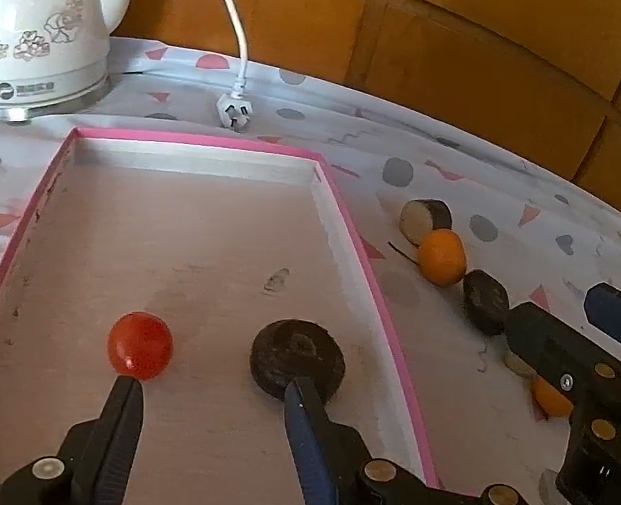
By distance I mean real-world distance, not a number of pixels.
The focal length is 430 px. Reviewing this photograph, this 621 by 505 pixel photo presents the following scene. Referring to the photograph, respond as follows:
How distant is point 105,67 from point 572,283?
1.744ft

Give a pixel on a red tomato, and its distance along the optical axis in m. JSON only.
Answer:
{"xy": [139, 344], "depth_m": 0.162}

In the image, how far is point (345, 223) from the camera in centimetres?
26.6

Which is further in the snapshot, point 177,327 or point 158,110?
point 158,110

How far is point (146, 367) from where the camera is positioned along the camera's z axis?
162 millimetres

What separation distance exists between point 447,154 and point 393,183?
132mm

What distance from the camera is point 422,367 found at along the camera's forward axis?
0.780ft

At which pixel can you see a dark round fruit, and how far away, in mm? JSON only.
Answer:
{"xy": [297, 360], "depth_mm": 180}

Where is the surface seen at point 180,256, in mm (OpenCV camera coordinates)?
(-75, 2, 237)

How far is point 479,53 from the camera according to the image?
1.535 ft

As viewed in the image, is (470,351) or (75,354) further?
(470,351)

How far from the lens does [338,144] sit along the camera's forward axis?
414 millimetres

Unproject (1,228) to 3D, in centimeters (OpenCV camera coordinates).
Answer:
(-19.0, -1.7, 21.4)

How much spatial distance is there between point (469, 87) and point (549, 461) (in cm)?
44.0

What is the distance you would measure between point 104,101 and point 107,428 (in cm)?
38.1

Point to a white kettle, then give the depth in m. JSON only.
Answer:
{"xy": [32, 27], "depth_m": 0.268}

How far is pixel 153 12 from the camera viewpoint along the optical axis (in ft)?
1.394

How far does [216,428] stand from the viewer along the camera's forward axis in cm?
16.9

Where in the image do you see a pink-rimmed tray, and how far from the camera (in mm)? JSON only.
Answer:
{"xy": [344, 214], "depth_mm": 270}

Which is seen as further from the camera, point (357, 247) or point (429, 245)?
point (429, 245)

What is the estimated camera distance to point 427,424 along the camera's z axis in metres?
0.209
